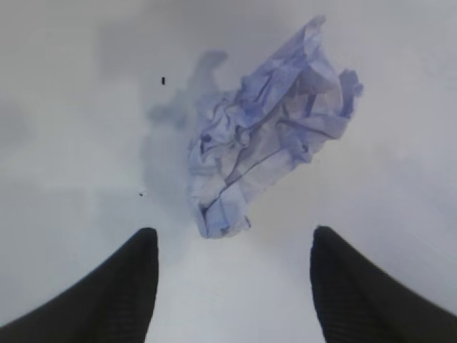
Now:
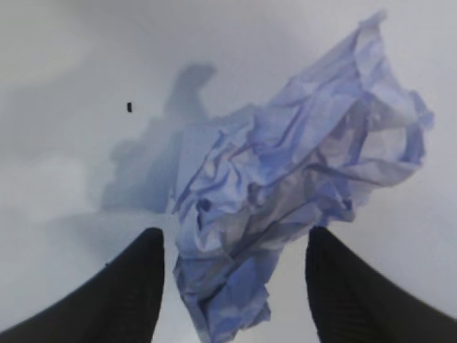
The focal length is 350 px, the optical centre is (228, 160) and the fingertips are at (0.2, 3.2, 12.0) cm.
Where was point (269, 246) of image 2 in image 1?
[253, 182]
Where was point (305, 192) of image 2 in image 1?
[279, 141]
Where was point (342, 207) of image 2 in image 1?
[302, 150]
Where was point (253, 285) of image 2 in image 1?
[237, 202]
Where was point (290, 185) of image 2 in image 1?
[266, 133]
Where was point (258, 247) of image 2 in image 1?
[243, 178]
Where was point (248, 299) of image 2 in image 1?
[234, 211]
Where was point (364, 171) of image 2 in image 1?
[314, 122]
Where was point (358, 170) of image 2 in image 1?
[309, 121]
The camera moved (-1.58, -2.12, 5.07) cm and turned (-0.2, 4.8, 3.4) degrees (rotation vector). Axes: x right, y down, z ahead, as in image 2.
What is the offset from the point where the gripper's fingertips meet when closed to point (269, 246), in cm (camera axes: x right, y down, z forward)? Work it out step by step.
Match in image 1: (253, 182)
Lens distortion: small
With the camera's turn undone = (253, 182) rotated by (0.2, -4.8, -3.4) degrees = (225, 180)
Disparity in y = 180 - 246 = -66 px
Pixels from centre = 180 - 160 = 20 px
Depth = (focal length * move down - pixels from centre * move ahead) / disparity = (350 * (-2.12) - 20 * 5.07) / (-66) = (-742 - 101.4) / (-66) = -843.4 / (-66) = 12.8 cm
Right of the camera = (x - centre x) * depth / focal length = (269 - 228) * 12.8 / 350 = 1.5 cm
Down from the camera = (y - centre y) * depth / focal length = (246 - 160) * 12.8 / 350 = 3.1 cm
Offset = (right, down, depth) - fingertips = (1.5, 3.1, 12.8) - (0.2, 3.2, 12.0) = (1.3, -0.1, 0.8) cm
Between the fingers? maybe
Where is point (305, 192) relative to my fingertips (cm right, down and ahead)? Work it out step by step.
Match in image 1: (279, 141)
Lens distortion: small
With the camera's turn undone = (279, 141) rotated by (0.2, -4.8, -3.4) degrees = (248, 138)
Disparity in x = 248 - 305 = -57 px
Pixels from centre = 248 - 228 = 20 px
Depth = (focal length * move right - pixels from centre * move ahead) / disparity = (350 * (-1.58) - 20 * 5.07) / (-57) = (-553 - 101.4) / (-57) = -654.4 / (-57) = 11.5 cm
Right of the camera = (x - centre x) * depth / focal length = (305 - 228) * 11.5 / 350 = 2.5 cm
Down from the camera = (y - centre y) * depth / focal length = (192 - 160) * 11.5 / 350 = 1.1 cm
Offset = (right, down, depth) - fingertips = (2.5, 1.1, 11.5) - (0.2, 3.2, 12.0) = (2.3, -2.1, -0.5) cm
Between the fingers? no
